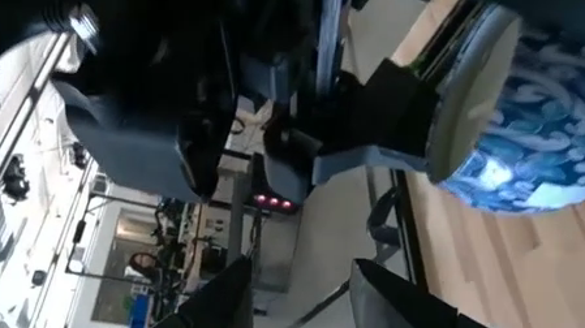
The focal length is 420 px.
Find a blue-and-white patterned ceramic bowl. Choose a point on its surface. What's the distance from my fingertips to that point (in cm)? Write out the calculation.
Where the fingertips would meet: at (314, 280), depth ~ 11.0 cm
Blue-and-white patterned ceramic bowl: at (546, 91), depth ~ 9.6 cm
Forward = object depth - fingertip depth = 9.6 - 11.0 = -1.4 cm
Right of the fingertips ~ 5.2 cm
Down from the fingertips ~ -4.6 cm
Total distance = sqrt(forward**2 + right**2 + down**2) = sqrt((-1.4)**2 + 5.2**2 + (-4.6)**2) = 7.1 cm
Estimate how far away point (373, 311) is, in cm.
9.8
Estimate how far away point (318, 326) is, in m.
3.04
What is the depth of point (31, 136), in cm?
377.6
